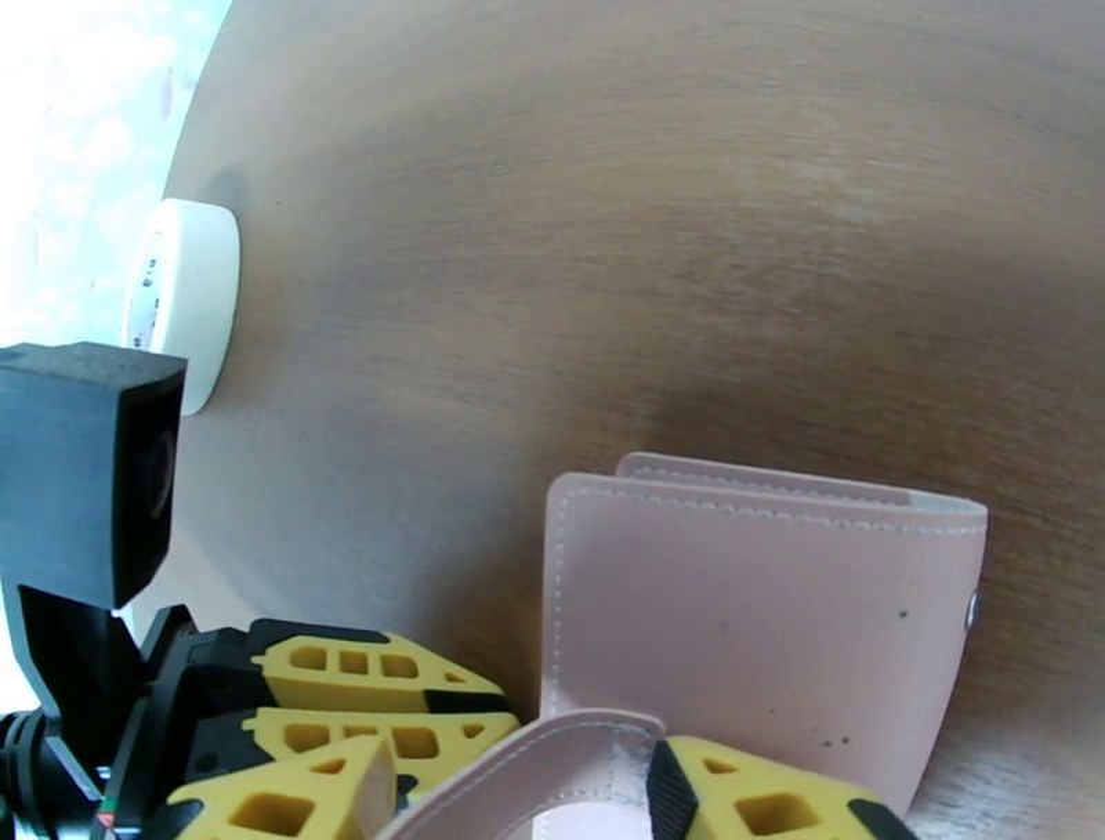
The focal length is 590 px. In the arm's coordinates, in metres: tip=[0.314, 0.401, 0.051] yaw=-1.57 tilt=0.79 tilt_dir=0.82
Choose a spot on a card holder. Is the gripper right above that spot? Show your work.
Card holder: pixel (745, 608)
Where the gripper would land: (589, 726)
Offset right in the picture ≈ 0.024 m
Offset up in the picture ≈ 0.023 m
Picture right, in the arm's axes = (cos(yaw), sin(yaw)) = (cos(-1.57), sin(-1.57)) = (0.001, -1.000)
Picture up, in the arm's axes = (-sin(yaw), cos(yaw)) = (1.000, 0.001)
Move = offset right × picture right + offset up × picture up = 0.024 × (0.001, -1.000) + 0.023 × (1.000, 0.001) = (0.023, -0.024) m
Goal = tip + move = (0.314, 0.401) + (0.023, -0.024) = (0.337, 0.377) m
Length of the move = √(0.023² + (-0.024)²) = 0.033 m
Lined up (within 0.02 m)? 0.033 ≥ 0.02, so no
